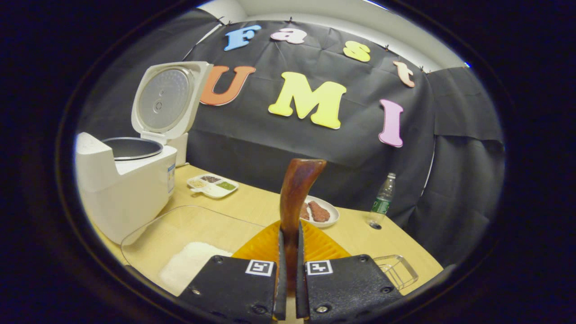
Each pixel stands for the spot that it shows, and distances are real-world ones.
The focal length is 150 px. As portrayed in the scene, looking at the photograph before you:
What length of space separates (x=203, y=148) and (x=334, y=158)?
666mm

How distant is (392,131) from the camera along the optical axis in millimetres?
632

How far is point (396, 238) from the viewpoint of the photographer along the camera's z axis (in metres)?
0.341

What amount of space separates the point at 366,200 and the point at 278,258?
766 millimetres

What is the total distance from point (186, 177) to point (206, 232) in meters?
0.341

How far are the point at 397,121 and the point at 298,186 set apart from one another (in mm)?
858

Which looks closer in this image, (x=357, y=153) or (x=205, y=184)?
(x=205, y=184)

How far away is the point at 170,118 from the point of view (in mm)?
251

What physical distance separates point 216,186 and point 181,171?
0.230 m

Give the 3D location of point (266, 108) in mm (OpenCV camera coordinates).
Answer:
(-110, -309, 654)

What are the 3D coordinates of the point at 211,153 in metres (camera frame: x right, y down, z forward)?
(-0.399, -0.065, 0.663)

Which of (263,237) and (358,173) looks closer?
(263,237)

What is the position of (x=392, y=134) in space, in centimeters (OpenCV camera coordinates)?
(57.1, -18.9, 63.3)

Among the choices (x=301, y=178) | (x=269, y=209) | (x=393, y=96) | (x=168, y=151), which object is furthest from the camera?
(x=393, y=96)

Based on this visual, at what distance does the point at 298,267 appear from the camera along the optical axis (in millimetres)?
63

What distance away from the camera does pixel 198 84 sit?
9.15 inches

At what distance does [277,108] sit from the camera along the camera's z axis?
0.667 metres

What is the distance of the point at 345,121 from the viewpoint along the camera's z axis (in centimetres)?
66.1

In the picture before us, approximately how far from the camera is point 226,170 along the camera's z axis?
672mm

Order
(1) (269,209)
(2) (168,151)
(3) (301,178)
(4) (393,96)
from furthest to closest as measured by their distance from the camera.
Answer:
(4) (393,96)
(1) (269,209)
(2) (168,151)
(3) (301,178)

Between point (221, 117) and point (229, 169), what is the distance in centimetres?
30.4

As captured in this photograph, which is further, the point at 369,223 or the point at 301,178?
the point at 369,223

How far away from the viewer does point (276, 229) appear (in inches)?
4.72
